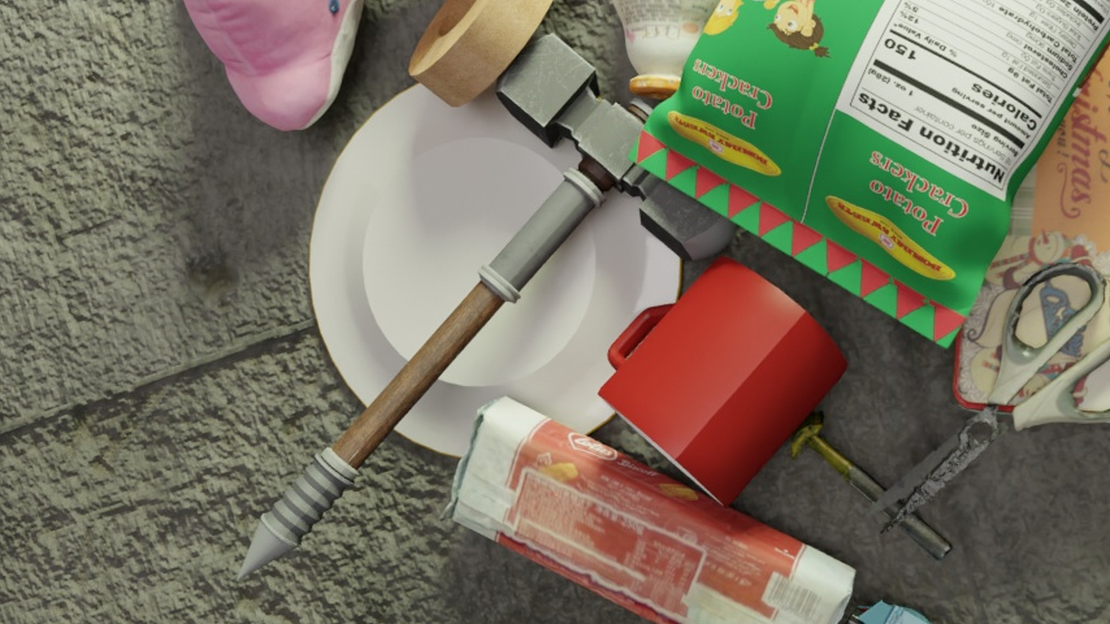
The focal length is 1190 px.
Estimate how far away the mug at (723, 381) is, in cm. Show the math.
Opposite edges: (786, 294), (651, 444)
Real size ~ 10.6 cm
Size in pixels = sqrt((786 - 651)**2 + (444 - 294)**2) = 202 px
Depth = focal length * real size / size in pixels = 1190 * 10.6 / 202 = 62.4 cm
